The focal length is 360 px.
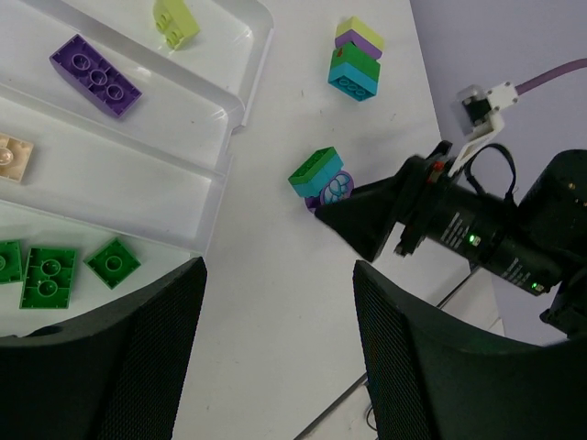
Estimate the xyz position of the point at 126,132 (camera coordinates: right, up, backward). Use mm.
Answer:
(-154, 83, -330)

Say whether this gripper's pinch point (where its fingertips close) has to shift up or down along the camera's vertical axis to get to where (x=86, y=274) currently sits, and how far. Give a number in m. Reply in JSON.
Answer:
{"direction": "down", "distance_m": 0.028}

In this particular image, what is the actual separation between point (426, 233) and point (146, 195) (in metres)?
0.26

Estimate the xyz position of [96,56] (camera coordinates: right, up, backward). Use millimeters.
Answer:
(-164, 140, -298)

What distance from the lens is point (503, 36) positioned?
545 millimetres

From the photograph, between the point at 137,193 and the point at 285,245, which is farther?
the point at 285,245

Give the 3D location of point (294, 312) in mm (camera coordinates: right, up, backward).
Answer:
(3, -112, -449)

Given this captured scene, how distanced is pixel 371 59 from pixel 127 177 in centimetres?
35.4

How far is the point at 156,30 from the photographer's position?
0.35 meters

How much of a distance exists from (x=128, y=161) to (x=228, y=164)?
3.64 inches

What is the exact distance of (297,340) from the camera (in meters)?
0.45

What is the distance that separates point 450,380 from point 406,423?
1.19 inches

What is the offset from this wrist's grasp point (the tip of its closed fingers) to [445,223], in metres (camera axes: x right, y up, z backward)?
(0.138, 0.017, -0.160)

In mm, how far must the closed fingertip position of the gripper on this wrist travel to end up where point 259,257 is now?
273

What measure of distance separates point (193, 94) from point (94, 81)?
0.10m

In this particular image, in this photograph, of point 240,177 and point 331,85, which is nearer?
point 240,177

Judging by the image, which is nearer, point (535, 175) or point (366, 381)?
point (366, 381)

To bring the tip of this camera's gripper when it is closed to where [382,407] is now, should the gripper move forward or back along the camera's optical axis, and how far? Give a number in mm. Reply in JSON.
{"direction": "back", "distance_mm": 45}

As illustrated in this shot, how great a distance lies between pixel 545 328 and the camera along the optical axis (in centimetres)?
69.1

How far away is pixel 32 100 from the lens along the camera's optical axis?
27.3 cm

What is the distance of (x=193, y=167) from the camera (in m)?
0.36

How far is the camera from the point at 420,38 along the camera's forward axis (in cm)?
63.8

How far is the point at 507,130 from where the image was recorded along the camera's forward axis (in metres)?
0.59

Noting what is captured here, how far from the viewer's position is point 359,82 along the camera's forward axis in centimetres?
47.5

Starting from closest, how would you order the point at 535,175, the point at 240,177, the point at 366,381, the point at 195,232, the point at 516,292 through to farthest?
the point at 195,232 → the point at 240,177 → the point at 366,381 → the point at 535,175 → the point at 516,292

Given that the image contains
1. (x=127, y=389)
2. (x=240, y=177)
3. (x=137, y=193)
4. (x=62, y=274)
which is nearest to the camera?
(x=127, y=389)

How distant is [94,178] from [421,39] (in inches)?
23.32
